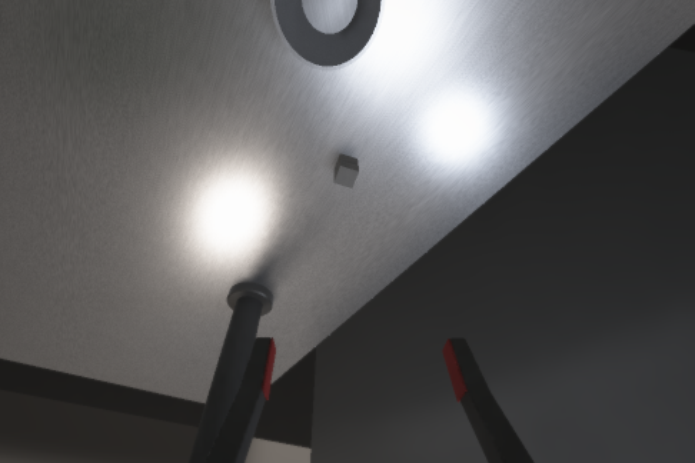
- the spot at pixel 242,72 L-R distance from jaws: left by 11.3 centimeters
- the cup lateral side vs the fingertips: left
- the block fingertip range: 27.7 centimeters
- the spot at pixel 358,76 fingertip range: 31.1 centimeters
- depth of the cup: 28.7 centimeters
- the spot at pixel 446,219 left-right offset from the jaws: right by 16.4 centimeters
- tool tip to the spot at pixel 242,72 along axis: 30.7 centimeters
